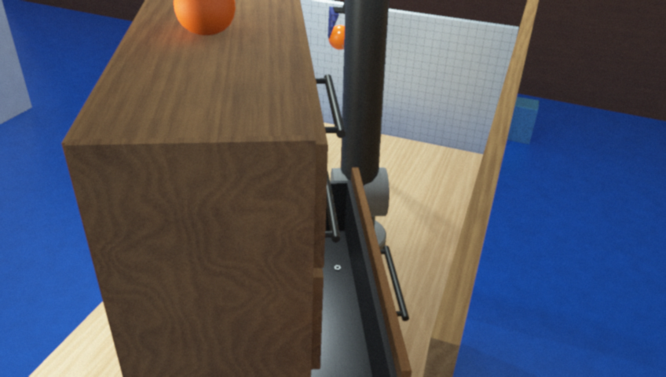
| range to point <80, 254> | 2.44 m. |
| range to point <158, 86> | 0.54 m. |
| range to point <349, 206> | 1.00 m. |
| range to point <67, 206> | 2.72 m. |
